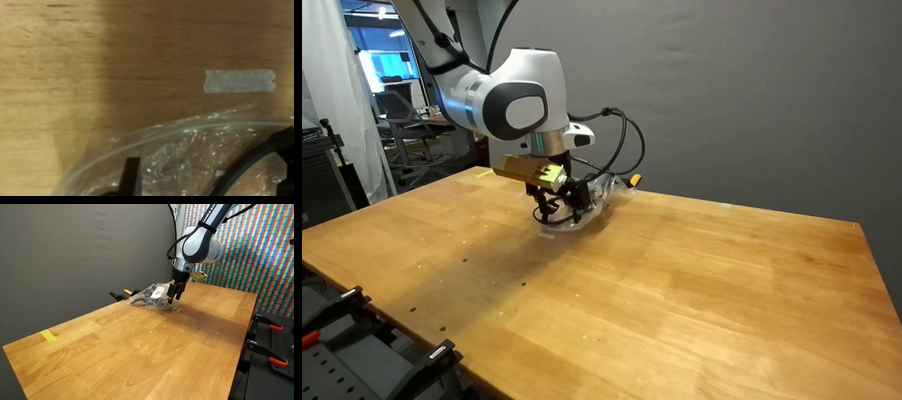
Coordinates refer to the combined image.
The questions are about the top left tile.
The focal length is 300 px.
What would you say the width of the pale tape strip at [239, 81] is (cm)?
~1.3 cm
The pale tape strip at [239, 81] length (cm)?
~4.0 cm
